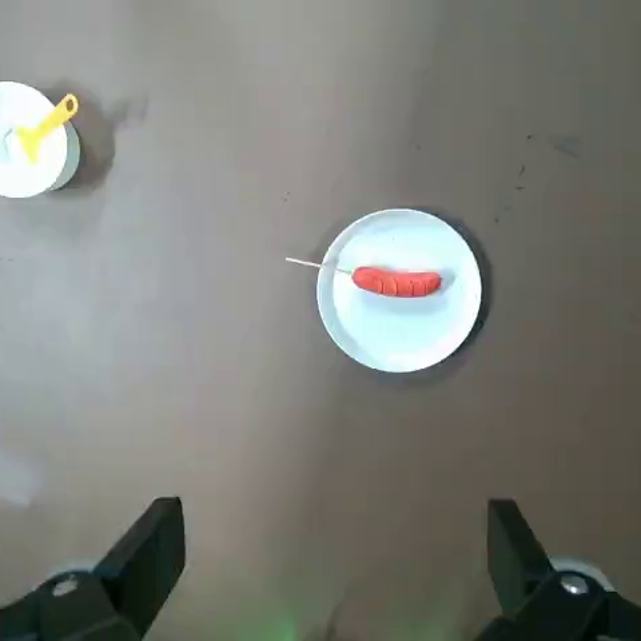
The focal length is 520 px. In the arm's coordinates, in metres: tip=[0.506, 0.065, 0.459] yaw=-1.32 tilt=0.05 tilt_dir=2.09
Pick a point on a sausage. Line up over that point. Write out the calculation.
Sausage: pixel (373, 279)
Where the gripper would land: (378, 320)
Gap right in the image ≈ -0.005 m
Gap up in the image ≈ 0.048 m
Image right, in the arm's axes = (cos(yaw), sin(yaw)) = (cos(-1.32), sin(-1.32)) = (0.248, -0.969)
Image up, in the arm's axes = (-sin(yaw), cos(yaw)) = (0.969, 0.248)
Move = gap right × image right + gap up × image up = -0.005 × (0.248, -0.969) + 0.048 × (0.969, 0.248) = (0.045, 0.017) m
Target = tip + move = (0.506, 0.065) + (0.045, 0.017) = (0.551, 0.082) m
Distance to move = √(0.045² + 0.017²) = 0.048 m
Lined up before the move (within 0.02 m)? 0.048 ≥ 0.02, so no
